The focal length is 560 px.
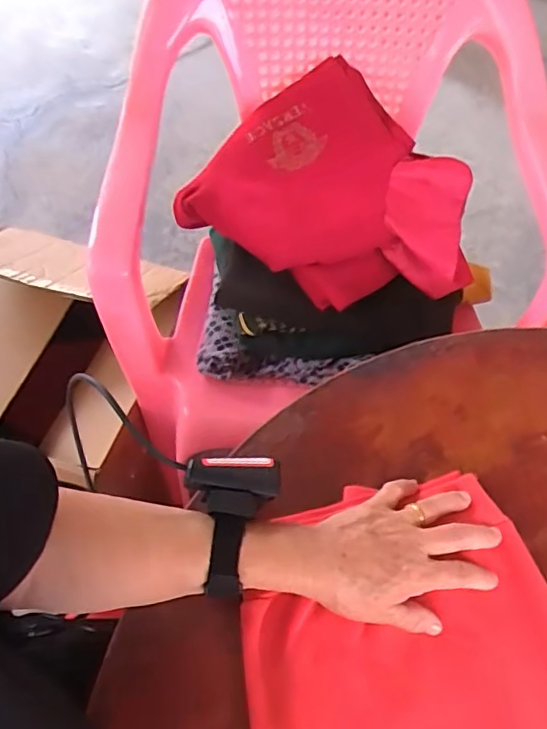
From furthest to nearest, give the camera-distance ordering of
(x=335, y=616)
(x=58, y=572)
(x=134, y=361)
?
(x=134, y=361) > (x=335, y=616) > (x=58, y=572)

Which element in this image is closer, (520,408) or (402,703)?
(402,703)

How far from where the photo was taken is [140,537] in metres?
0.391

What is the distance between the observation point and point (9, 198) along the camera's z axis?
130.9cm

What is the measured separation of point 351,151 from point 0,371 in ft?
1.913

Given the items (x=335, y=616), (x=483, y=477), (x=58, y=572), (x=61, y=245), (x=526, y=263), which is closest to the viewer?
(x=58, y=572)

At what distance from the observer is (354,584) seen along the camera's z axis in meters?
0.392

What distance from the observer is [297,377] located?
2.288 ft

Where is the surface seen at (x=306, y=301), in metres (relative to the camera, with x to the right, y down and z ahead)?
(0.039, -0.074, 0.657)

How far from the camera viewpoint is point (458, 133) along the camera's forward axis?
4.653 feet

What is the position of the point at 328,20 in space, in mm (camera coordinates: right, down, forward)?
(68, -429, 702)

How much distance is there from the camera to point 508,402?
529mm

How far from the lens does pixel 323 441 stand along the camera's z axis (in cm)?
51.0

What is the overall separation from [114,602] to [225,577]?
8.1 centimetres

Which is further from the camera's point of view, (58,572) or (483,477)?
(483,477)

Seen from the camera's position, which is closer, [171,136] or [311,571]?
[311,571]

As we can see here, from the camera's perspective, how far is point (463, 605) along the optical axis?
43.2 centimetres

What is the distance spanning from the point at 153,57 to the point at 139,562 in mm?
577

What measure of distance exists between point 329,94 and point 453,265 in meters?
0.271

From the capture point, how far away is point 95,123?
1406mm

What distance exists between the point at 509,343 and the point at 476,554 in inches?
8.64

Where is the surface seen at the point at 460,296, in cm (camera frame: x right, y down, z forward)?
(24.1, -8.8, 72.6)

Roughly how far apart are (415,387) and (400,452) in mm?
68
